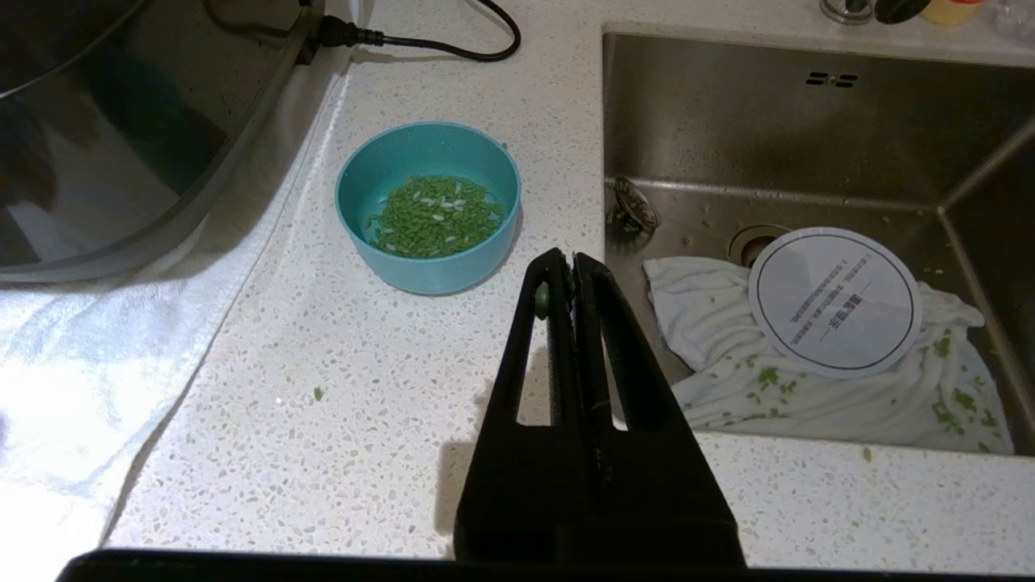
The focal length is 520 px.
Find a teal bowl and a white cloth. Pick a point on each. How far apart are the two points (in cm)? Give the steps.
Teal bowl: at (429, 148), depth ≈ 36.0 cm
White cloth: at (925, 405), depth ≈ 54.0 cm
Offset across the image ≈ 53.6 cm
Depth offset = 54.0 − 36.0 = 18.0 cm
Straight-line distance = √(offset across the image² + depth offset²) = √(53.6² + 18.0²) = 56.5 cm
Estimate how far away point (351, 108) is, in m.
0.427
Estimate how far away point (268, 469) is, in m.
0.282
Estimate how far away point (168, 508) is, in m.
0.270
